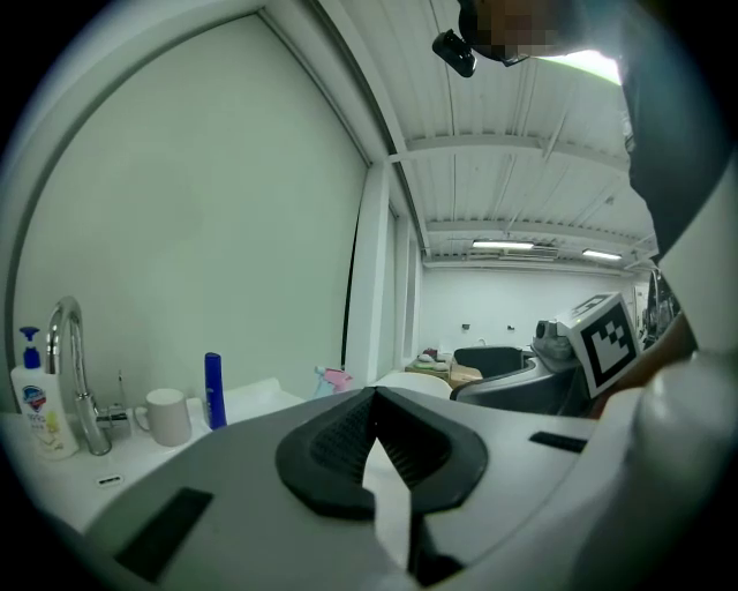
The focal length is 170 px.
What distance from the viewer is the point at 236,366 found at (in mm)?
496

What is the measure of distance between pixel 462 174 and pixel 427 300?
2793 mm

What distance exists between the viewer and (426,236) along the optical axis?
3.059 meters

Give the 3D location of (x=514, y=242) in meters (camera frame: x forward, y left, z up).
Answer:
(2.513, -2.553, 0.961)

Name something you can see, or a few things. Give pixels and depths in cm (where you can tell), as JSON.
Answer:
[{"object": "spray bottle", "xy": [334, 380], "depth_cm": 28.7}, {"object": "soap bottle", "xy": [35, 398]}]

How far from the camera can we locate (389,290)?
2.086 m

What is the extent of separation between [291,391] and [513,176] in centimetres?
301.9

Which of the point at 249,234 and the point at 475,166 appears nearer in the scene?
the point at 249,234

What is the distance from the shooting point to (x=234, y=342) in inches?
19.52

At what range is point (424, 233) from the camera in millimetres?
2971

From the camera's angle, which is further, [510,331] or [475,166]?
[510,331]

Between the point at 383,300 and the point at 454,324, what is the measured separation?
2.649m

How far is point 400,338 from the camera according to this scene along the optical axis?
2.112 metres

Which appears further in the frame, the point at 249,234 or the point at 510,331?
the point at 510,331

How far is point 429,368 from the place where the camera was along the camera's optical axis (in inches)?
68.15

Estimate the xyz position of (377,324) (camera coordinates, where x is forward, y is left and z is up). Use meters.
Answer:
(1.357, -0.049, -0.222)

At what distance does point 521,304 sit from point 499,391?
453.0 centimetres

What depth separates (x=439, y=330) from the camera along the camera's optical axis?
12.587 ft
